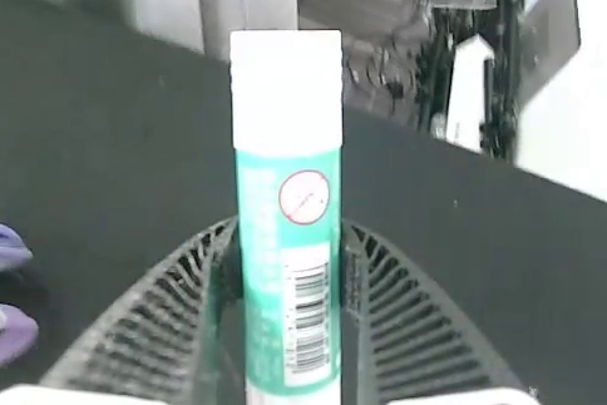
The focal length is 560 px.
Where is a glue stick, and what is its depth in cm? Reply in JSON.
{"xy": [285, 72], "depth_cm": 11.3}
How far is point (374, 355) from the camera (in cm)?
9.5
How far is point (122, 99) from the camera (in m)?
0.412
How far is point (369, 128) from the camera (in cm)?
44.2
